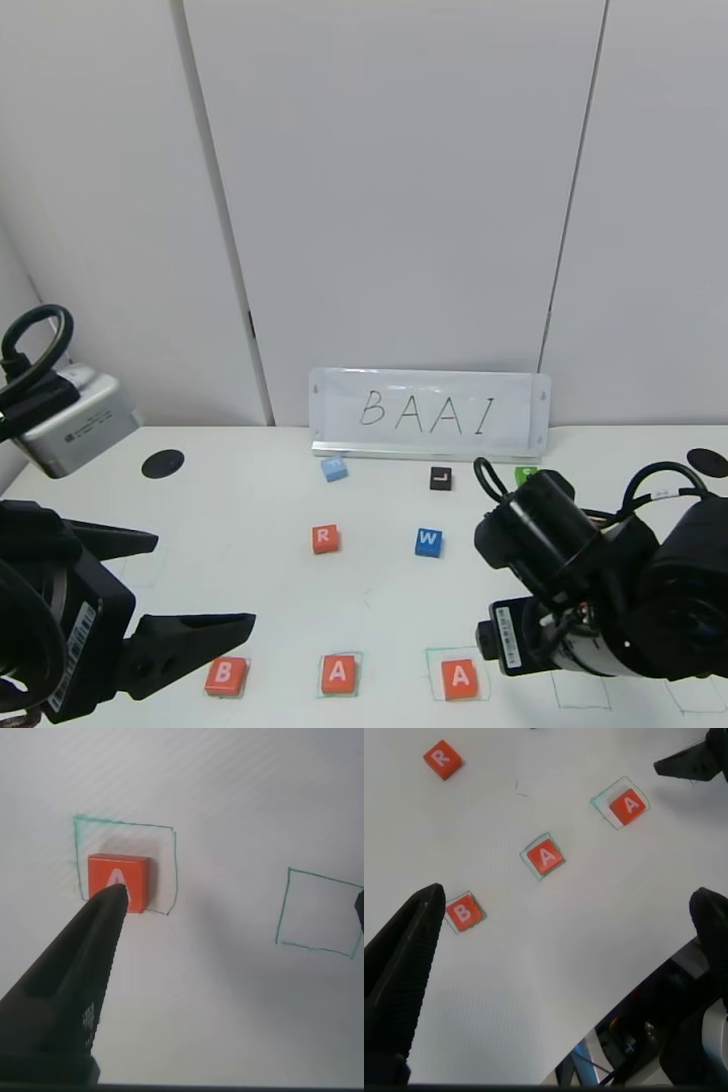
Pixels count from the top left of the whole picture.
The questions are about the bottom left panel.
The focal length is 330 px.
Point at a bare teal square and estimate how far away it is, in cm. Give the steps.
Pixel: (320, 912)
Endpoints: (315, 949), (329, 878)
Span in pixels = √((329 - 315)² + (949 - 878)²) = 72 px
Actual span ≈ 4.4 cm
Distance from the camera = focal length × actual span / span in pixels = 330 × 4.4 / 72 = 20.2 cm
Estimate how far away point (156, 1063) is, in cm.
22.6
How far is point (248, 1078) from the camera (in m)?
0.227
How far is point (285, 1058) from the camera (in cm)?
22.2
